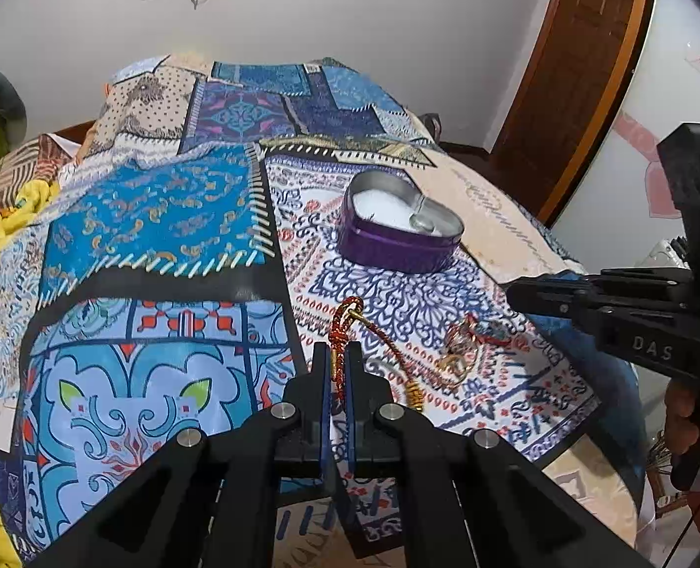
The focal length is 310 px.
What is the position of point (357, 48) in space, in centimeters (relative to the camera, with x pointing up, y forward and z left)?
(117.6, 119.5, -5.0)

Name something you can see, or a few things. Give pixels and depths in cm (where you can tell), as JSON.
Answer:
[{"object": "red-and-gold braided cord bracelet", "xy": [344, 325]}, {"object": "purple heart-shaped tin", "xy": [401, 245], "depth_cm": 20.1}, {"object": "gold clasp", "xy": [415, 396], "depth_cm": 15.1}, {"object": "wooden door", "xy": [581, 54]}]

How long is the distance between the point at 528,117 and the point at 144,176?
2.168 metres

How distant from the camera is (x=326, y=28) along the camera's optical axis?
3.481ft

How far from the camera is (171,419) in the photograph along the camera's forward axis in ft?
0.383

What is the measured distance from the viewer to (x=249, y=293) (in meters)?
0.180

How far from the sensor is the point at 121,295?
0.142 meters

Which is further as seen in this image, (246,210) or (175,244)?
(246,210)

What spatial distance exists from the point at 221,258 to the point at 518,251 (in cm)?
28.3

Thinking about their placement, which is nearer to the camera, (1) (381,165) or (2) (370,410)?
(2) (370,410)

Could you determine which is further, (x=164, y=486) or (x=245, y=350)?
(x=245, y=350)

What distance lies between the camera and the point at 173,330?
140mm

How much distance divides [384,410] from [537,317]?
0.184 m

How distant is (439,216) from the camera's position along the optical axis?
0.246 metres

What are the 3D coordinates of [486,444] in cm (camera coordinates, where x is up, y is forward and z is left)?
(-4.2, 6.5, -3.6)

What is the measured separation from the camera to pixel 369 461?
6.6cm

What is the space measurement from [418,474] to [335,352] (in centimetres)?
7.3

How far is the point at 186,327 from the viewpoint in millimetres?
145
